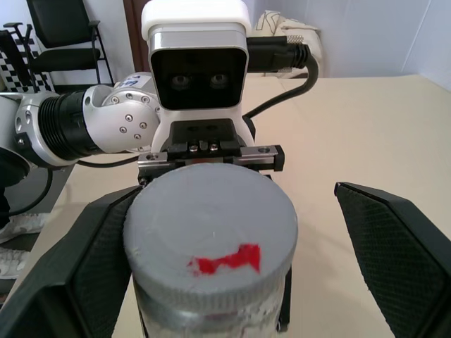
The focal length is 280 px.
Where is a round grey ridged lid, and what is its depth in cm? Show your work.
Pixel: (199, 211)
Edge pixels: (124, 238), (297, 238)
Size in pixels = 297 - 124 = 173 px
Real size ≈ 4.5 cm
Distance from the camera = focal length × real size / size in pixels = 280 × 4.5 / 173 = 7.3 cm
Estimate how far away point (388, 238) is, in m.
0.073
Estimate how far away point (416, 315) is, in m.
0.063
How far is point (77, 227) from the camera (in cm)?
6.7
